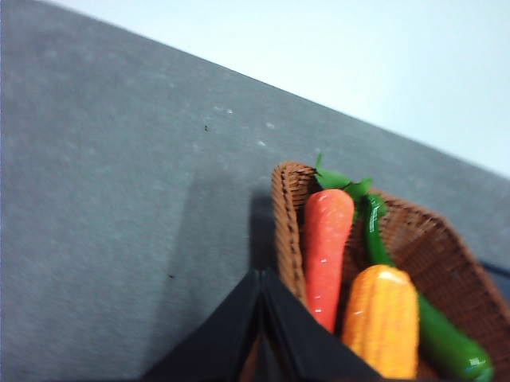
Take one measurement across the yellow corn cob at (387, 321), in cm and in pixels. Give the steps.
Physical size ≈ 4.9 cm
Edges: (344, 320), (419, 322)
Apparent size = √((419 − 344)² + (322 − 320)²) = 75 px
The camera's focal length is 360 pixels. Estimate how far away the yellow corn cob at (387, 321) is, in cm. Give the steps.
Depth = focal length × physical size / apparent size = 360 × 4.9 / 75 = 23.5 cm
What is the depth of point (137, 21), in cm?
64.3
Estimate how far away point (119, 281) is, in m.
0.242
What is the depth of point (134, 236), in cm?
27.7
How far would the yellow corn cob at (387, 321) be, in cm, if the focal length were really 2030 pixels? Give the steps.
Depth = focal length × physical size / apparent size = 2030 × 4.9 / 75 = 132.6 cm
